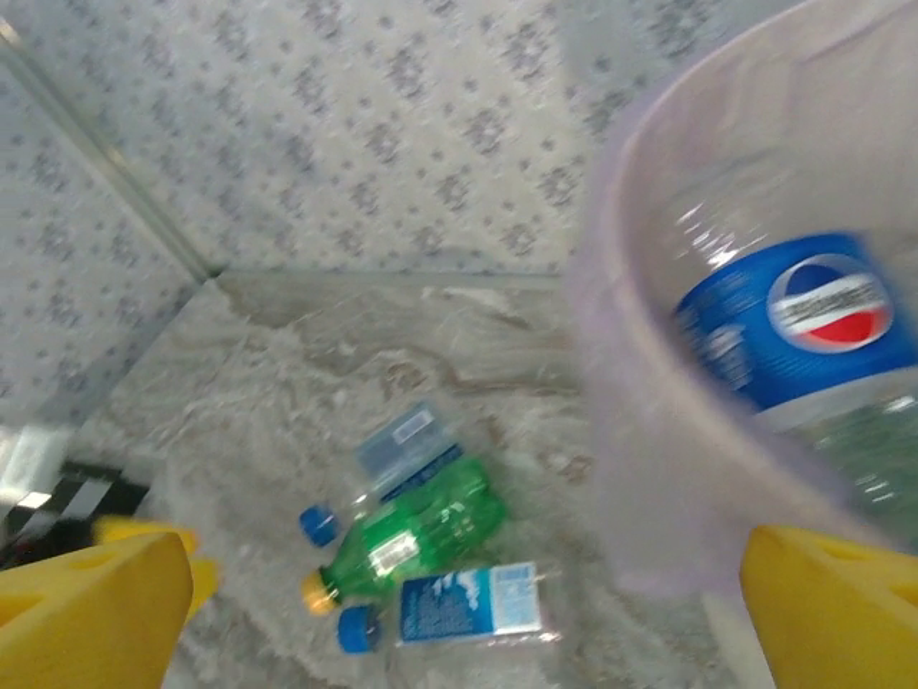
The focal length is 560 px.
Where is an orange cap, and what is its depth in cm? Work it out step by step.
Pixel: (317, 599)
Endpoints: (306, 577), (325, 614)
Size in pixels = √((325 − 306)² + (614 − 577)²) = 42 px
Actual size ≈ 3.0 cm
Distance from the camera = focal length × actual size ÷ size in pixels = 560 × 3.0 ÷ 42 = 40.0 cm
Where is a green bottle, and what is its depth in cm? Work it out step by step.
Pixel: (441, 520)
Endpoints: (304, 603), (491, 490)
Size in pixels = √((491 − 304)² + (603 − 490)²) = 218 px
Actual size ≈ 15.7 cm
Distance from the camera = focal length × actual size ÷ size in pixels = 560 × 15.7 ÷ 218 = 40.3 cm
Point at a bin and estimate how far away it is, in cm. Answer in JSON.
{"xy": [818, 86], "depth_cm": 23.1}
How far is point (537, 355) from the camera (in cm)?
53.8
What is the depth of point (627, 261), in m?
0.15
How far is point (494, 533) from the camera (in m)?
0.43
